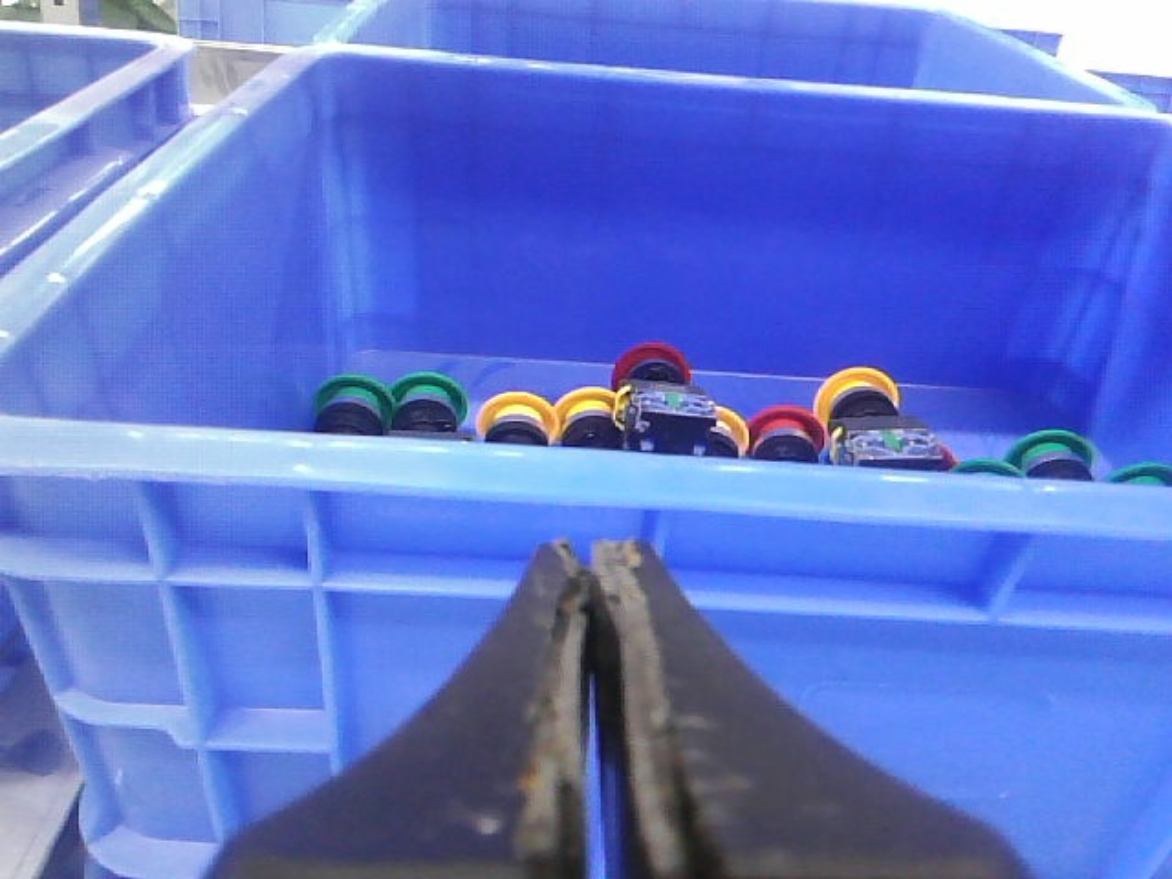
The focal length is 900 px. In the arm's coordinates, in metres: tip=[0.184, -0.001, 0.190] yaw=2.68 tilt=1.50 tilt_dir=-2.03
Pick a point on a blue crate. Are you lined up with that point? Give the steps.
Blue crate: pixel (246, 590)
Where the gripper would land, going straight down: (580, 702)
Gap right in the image ≈ -0.066 m
Gap up in the image ≈ 0.061 m
Image right, in the arm's axes = (cos(yaw), sin(yaw)) = (cos(2.68), sin(2.68)) = (-0.895, 0.445)
Image up, in the arm's axes = (-sin(yaw), cos(yaw)) = (-0.445, -0.895)
Move = gap right × image right + gap up × image up = -0.066 × (-0.895, 0.445) + 0.061 × (-0.445, -0.895) = (0.032, -0.084) m
Target = tip + move = (0.184, -0.001) + (0.032, -0.084) = (0.216, -0.085) m
Length of the move = √(0.032² + (-0.084)²) = 0.090 m
Lined up (within 0.02 m)? 0.090 ≥ 0.02, so no
